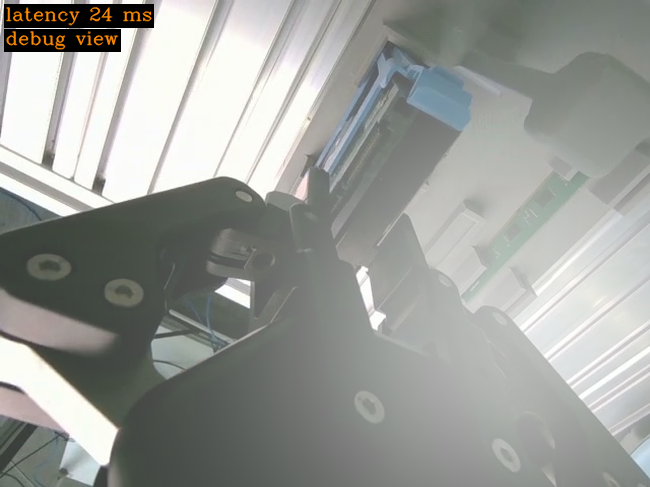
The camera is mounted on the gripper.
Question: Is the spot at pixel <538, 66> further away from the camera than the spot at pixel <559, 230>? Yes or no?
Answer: No.

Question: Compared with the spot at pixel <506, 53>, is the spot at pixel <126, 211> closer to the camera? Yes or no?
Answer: Yes.

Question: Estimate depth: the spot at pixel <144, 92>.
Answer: 27.3 centimeters.

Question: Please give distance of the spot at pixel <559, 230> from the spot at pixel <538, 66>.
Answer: 11.5 centimeters.

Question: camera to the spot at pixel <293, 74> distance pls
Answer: 25.9 centimeters.

